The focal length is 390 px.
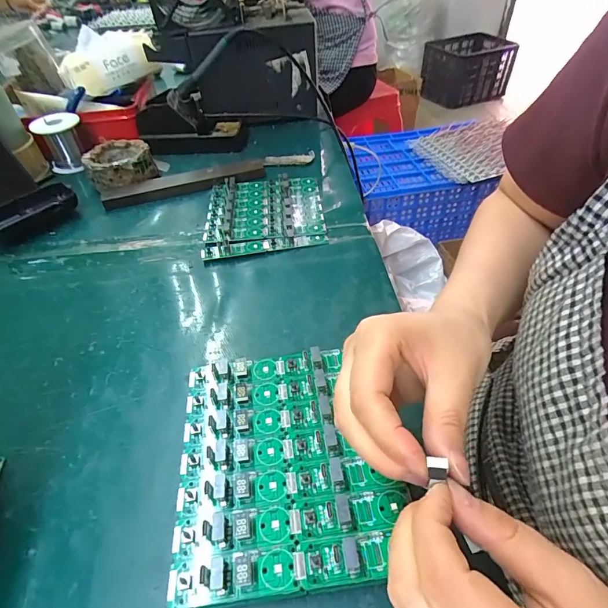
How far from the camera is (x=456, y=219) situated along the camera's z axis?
1226 millimetres

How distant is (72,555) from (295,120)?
641mm

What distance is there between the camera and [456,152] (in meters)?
1.214

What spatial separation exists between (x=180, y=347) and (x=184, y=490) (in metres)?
0.131

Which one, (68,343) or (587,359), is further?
(68,343)

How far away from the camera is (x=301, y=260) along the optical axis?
0.414 meters

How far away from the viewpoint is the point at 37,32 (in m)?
0.582

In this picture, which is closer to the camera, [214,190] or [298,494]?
[298,494]

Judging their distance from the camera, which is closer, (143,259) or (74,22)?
(143,259)

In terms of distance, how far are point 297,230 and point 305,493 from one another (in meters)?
0.287

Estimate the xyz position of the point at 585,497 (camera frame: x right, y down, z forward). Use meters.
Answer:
(0.120, 0.082, 0.167)

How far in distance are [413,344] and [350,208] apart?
0.313m

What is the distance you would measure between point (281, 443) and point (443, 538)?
139 mm

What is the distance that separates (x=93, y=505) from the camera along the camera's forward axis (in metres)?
0.254

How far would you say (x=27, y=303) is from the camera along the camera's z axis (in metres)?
0.383

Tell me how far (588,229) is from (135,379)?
1.063 ft

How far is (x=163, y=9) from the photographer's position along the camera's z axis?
1.799 feet

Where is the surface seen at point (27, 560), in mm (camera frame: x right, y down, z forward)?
(-164, 152, 234)

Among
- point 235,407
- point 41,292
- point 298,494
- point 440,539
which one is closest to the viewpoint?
point 440,539

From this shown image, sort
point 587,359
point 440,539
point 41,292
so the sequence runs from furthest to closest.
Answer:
1. point 41,292
2. point 587,359
3. point 440,539

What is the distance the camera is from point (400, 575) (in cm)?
14.1

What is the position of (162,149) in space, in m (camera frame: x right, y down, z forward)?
(-0.216, -0.236, 0.601)

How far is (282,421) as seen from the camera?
27.1 centimetres
